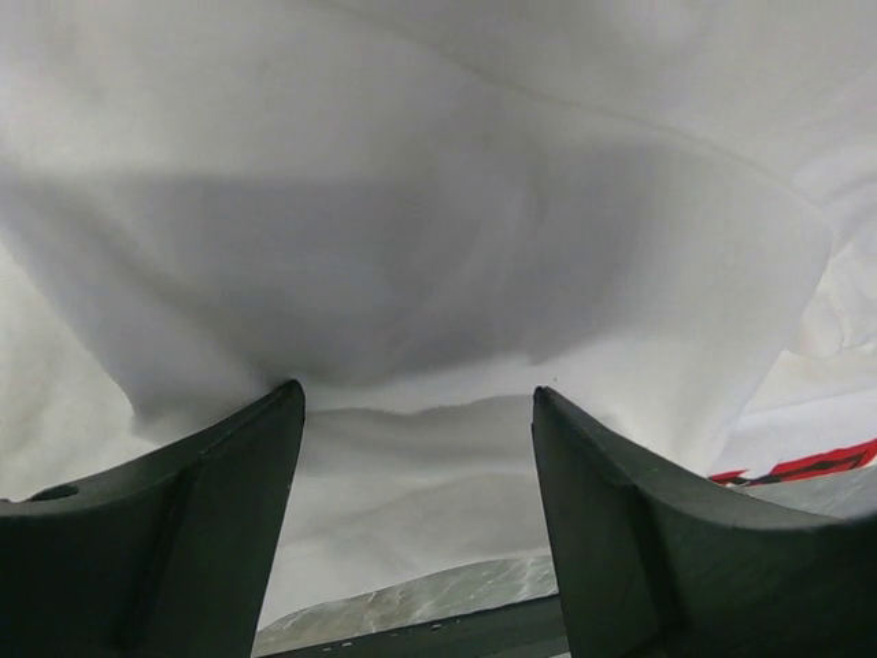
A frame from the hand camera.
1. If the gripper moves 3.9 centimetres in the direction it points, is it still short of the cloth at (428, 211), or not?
No
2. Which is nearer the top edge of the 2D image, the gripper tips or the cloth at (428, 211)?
The cloth at (428, 211)
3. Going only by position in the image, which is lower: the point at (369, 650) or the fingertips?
The point at (369, 650)
